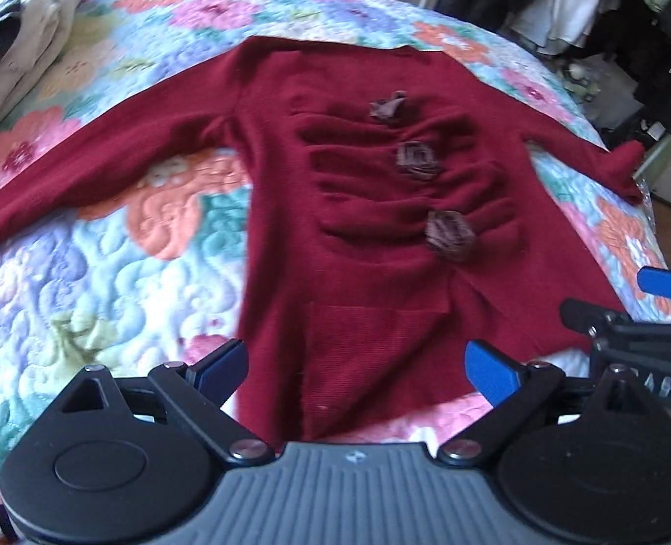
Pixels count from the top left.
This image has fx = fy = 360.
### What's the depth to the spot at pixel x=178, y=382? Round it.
3 in

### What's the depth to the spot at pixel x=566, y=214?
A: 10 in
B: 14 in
B

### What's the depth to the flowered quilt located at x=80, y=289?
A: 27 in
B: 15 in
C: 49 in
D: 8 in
D

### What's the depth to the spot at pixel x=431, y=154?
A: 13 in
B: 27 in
A

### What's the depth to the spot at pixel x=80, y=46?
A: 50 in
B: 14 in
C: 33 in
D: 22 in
B

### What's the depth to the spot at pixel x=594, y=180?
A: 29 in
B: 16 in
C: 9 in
B

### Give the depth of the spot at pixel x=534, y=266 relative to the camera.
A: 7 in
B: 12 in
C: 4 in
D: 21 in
B

